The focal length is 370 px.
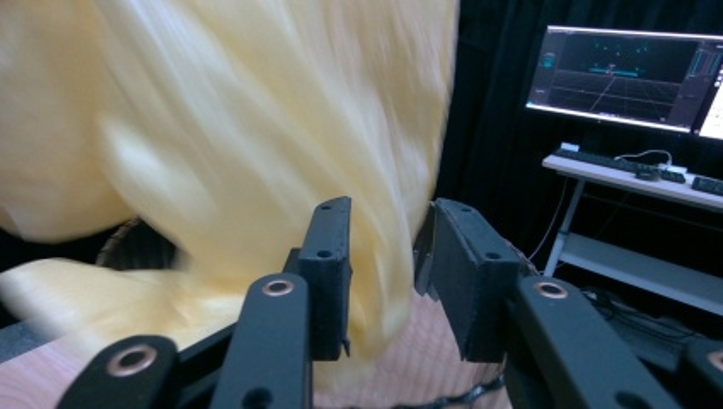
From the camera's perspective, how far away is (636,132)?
5.005 feet

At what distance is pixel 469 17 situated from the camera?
76.84 inches

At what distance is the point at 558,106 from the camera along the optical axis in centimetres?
158.5

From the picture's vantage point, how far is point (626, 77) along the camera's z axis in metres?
1.445

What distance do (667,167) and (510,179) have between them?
68.9 centimetres

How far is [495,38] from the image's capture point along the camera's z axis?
74.52 inches

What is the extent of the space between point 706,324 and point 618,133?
97.0 centimetres

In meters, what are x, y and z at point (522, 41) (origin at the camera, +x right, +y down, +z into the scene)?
(0.804, -0.809, 1.827)

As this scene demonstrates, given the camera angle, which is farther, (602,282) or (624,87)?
(602,282)

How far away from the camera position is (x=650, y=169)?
4.409 ft

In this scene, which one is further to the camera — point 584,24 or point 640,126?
point 584,24

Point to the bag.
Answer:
(256, 154)

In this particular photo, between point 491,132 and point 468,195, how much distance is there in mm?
377

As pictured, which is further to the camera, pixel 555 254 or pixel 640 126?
pixel 555 254

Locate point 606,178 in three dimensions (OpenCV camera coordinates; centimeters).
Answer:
(85.0, -9.2, 127.3)

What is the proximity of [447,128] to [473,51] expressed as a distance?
0.368m

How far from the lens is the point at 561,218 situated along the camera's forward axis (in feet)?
5.878

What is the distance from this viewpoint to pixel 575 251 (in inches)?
67.08
